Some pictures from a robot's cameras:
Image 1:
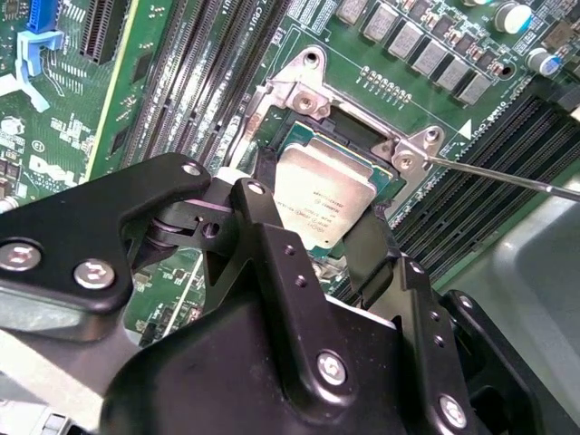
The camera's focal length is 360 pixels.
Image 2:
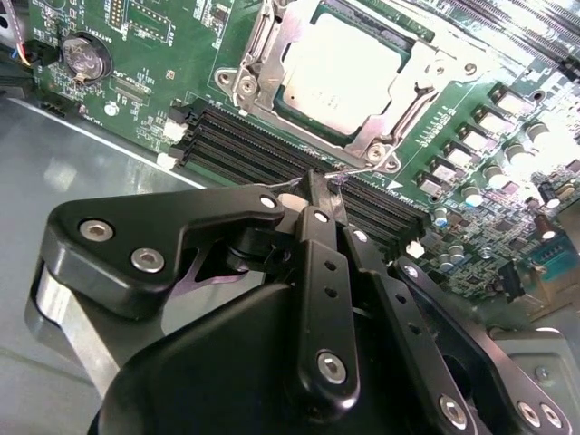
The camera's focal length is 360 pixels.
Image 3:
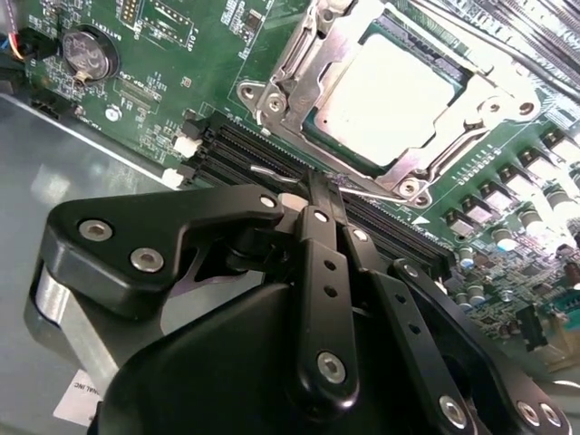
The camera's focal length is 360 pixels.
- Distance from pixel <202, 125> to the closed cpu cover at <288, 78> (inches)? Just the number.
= 1.6
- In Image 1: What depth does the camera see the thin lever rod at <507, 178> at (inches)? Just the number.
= 4.2
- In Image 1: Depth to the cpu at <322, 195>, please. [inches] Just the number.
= 5.8
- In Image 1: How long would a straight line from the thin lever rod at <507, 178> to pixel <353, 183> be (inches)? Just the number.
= 2.1
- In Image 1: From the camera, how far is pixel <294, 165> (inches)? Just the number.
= 5.5
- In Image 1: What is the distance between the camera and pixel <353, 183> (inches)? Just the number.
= 5.6
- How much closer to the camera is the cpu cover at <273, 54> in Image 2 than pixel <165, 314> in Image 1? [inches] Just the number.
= 2.2
